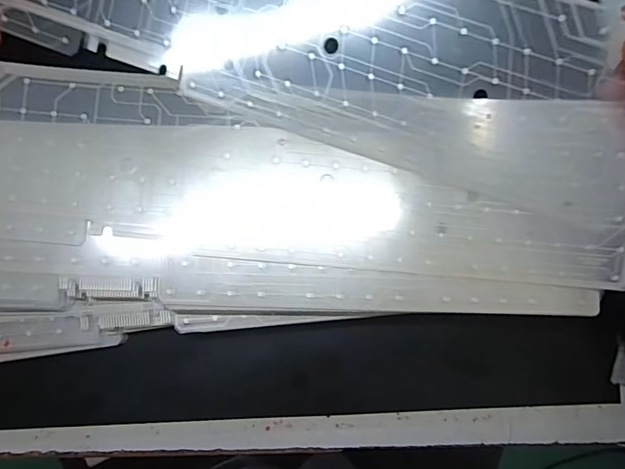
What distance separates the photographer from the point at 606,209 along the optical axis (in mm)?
299

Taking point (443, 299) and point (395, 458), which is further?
point (395, 458)

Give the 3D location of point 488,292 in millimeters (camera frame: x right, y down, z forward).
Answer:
(112, 39, 298)

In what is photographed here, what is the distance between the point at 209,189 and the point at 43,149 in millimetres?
106

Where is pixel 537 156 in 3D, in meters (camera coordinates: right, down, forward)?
(0.139, -0.046, 0.302)

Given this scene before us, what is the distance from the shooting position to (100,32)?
30.1 centimetres

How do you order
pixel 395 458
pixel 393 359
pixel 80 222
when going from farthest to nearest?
1. pixel 395 458
2. pixel 393 359
3. pixel 80 222

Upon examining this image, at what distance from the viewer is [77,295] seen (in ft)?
0.919

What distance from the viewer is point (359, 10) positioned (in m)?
0.355

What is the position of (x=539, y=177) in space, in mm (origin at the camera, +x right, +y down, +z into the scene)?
(141, -33, 304)

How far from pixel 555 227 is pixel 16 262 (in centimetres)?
33.6

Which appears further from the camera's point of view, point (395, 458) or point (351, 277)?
point (395, 458)

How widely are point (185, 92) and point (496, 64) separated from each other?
7.33 inches

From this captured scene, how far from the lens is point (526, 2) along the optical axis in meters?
0.280

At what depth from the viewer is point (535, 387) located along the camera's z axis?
0.325 meters

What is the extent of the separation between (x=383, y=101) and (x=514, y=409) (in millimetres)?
229

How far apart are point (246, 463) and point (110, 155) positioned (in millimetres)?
345

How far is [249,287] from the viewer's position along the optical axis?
0.285 metres

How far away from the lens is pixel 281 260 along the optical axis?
0.950ft

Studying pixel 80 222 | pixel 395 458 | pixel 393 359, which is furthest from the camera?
pixel 395 458

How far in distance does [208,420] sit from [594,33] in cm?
32.7

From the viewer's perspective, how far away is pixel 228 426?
0.302 meters

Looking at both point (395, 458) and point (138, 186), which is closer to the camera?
point (138, 186)
